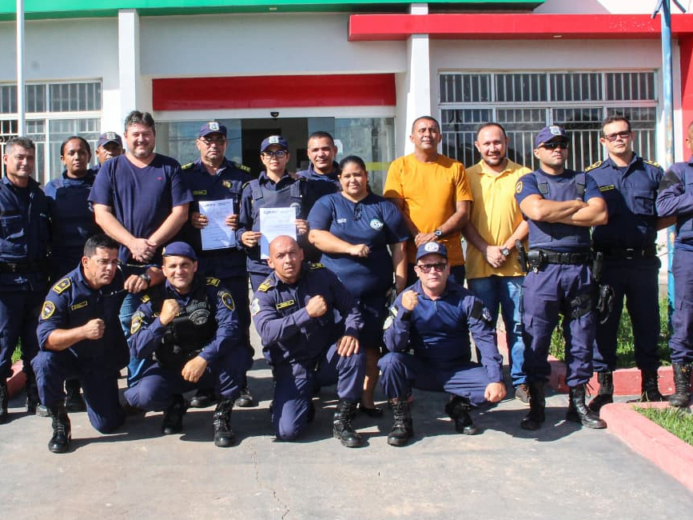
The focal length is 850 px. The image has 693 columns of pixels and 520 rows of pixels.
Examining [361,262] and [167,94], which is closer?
[361,262]

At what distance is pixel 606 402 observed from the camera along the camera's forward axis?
19.1 ft

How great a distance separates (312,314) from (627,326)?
3.99 m

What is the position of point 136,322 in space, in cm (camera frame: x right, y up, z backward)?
(-130, -38, -518)

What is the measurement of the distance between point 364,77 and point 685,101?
480 centimetres

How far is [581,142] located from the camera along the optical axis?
44.0ft

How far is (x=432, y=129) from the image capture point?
5947 mm

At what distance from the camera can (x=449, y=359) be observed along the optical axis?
5406 millimetres

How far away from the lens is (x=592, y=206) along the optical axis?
213 inches

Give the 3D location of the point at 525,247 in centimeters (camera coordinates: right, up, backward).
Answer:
(123, 9, -602)

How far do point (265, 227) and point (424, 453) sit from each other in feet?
5.92

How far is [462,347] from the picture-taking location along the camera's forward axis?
5419 mm

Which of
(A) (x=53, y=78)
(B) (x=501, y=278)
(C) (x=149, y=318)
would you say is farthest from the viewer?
(A) (x=53, y=78)

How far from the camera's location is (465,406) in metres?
5.40

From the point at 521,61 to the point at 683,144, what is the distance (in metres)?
2.68

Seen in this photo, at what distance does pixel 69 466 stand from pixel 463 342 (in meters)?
2.48

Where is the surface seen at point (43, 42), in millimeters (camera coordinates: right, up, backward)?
(-4604, 3315, -12476)

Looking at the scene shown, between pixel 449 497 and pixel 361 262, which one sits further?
pixel 361 262

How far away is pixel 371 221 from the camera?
553 centimetres

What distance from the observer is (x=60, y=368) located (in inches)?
199

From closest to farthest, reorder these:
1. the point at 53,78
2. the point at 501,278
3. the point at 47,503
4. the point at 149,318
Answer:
1. the point at 47,503
2. the point at 149,318
3. the point at 501,278
4. the point at 53,78

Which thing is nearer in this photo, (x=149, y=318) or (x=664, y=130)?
(x=149, y=318)

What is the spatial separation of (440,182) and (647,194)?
4.53 ft
